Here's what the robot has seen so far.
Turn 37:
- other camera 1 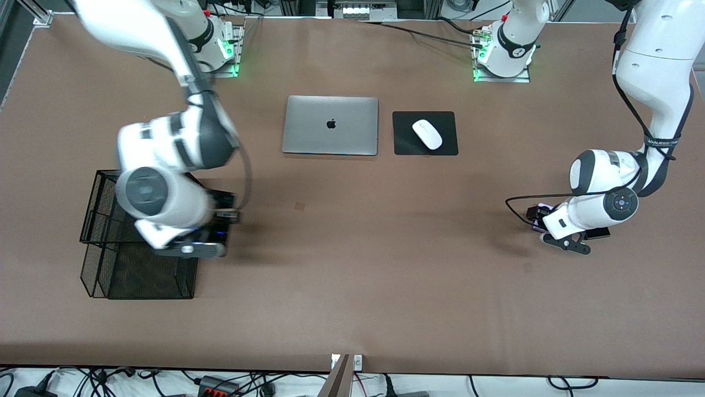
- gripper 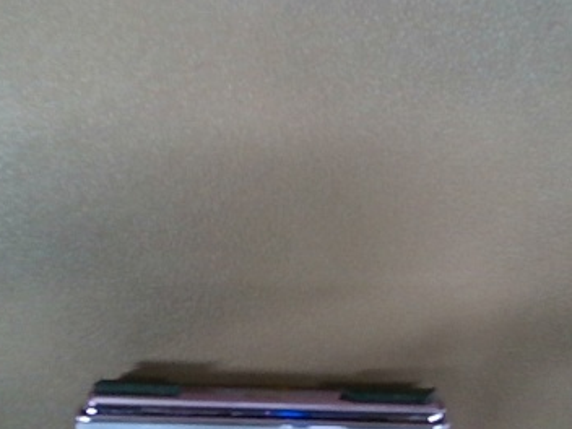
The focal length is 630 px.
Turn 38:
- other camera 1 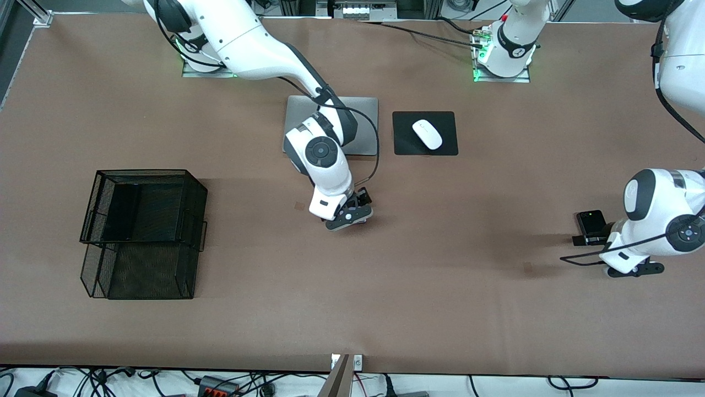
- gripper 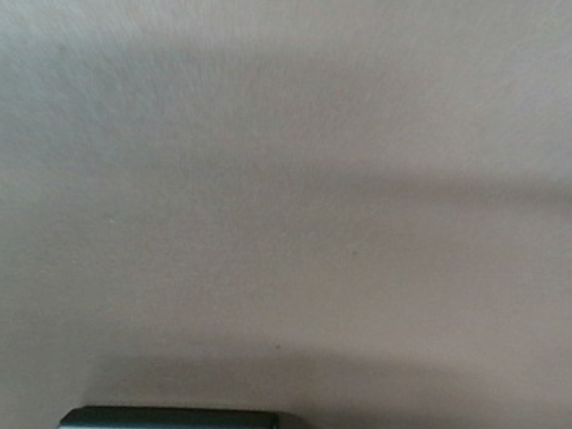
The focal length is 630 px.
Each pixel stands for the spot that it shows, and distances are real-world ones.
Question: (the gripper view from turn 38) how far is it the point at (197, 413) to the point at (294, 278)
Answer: About 5.8 cm

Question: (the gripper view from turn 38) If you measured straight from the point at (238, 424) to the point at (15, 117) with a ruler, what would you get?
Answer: About 11.6 cm

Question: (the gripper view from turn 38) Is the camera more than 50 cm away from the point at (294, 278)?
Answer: No

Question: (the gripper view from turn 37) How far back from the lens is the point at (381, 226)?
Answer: About 12.4 cm

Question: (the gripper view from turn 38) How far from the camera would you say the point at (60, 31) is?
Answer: About 18.8 cm

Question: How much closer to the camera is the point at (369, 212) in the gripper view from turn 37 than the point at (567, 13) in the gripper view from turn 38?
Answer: 3.5 cm

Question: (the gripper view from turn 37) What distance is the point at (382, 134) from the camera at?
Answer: About 12.0 cm

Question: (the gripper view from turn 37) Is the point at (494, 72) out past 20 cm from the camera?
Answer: No

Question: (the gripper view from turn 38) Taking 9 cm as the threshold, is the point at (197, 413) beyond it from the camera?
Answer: Yes

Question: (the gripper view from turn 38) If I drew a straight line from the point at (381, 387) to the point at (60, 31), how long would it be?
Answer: About 14.1 cm

